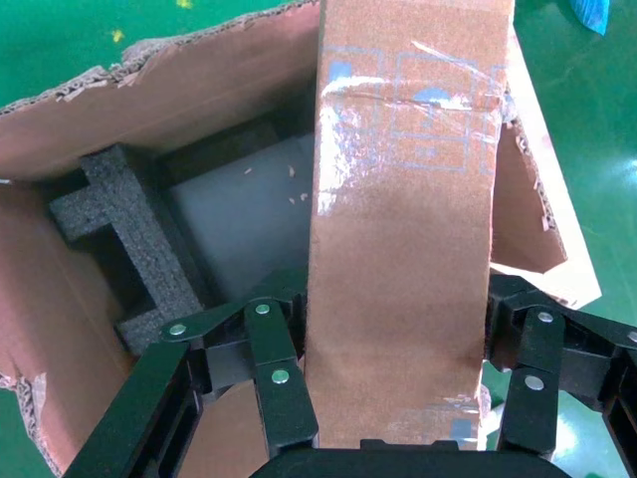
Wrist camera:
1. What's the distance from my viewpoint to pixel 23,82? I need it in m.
0.485 meters.
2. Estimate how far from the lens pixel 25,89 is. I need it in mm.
485 millimeters.
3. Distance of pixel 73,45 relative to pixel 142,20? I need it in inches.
3.0 inches.
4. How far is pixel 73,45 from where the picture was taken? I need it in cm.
48.3 centimeters.
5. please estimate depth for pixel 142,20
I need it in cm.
48.6 centimeters.
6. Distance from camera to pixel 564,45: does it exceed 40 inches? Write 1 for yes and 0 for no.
0
